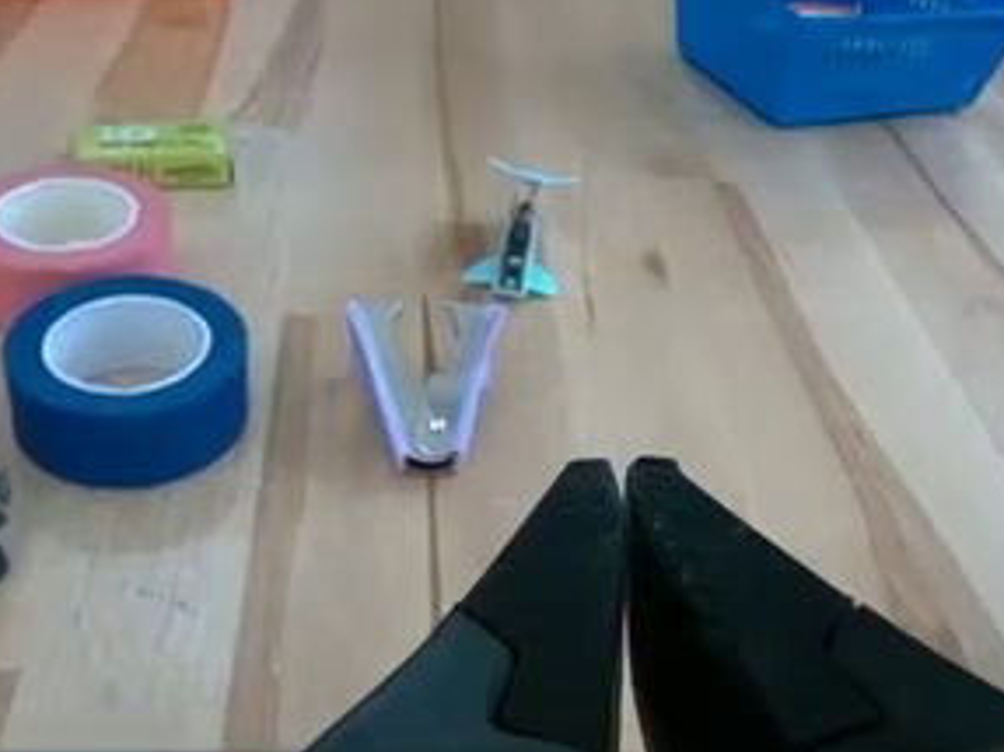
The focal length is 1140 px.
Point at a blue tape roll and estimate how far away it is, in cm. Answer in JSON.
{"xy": [127, 351], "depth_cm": 29.7}
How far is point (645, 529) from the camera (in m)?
0.089
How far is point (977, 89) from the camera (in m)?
0.553
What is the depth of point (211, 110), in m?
0.459
